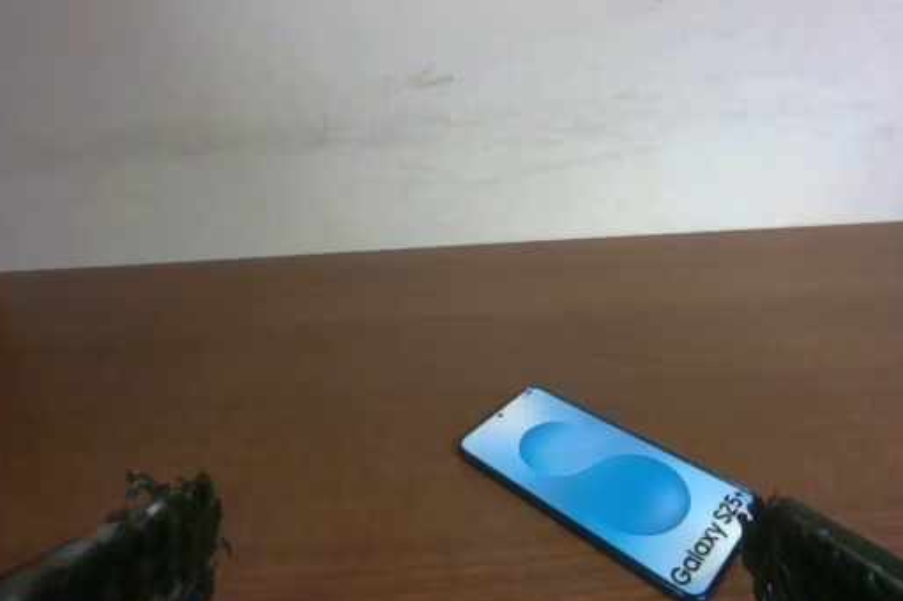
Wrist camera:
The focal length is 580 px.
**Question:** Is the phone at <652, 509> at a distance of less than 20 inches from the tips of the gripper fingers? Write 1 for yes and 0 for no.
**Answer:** 1

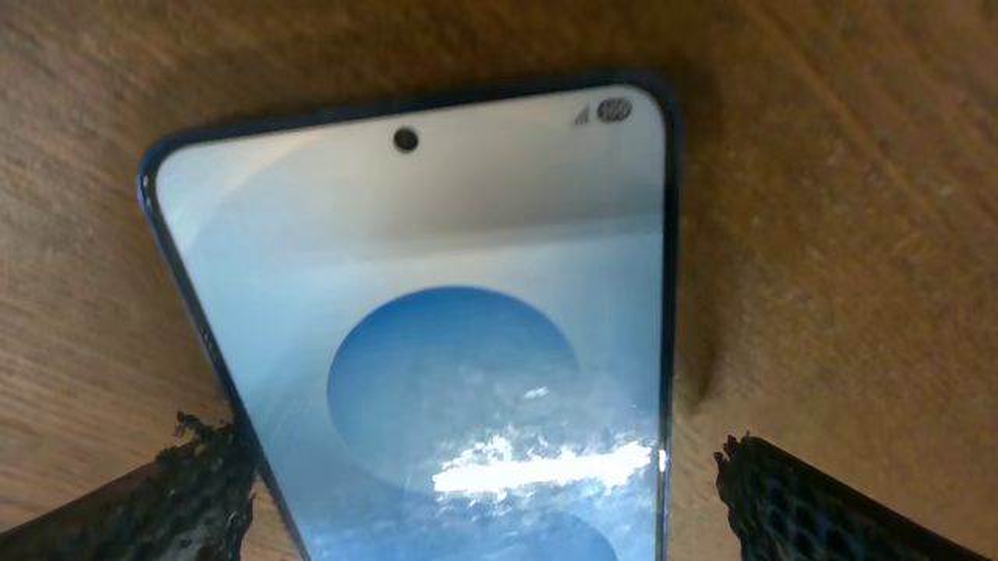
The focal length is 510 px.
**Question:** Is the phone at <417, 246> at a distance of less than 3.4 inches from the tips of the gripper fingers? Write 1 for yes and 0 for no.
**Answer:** 1

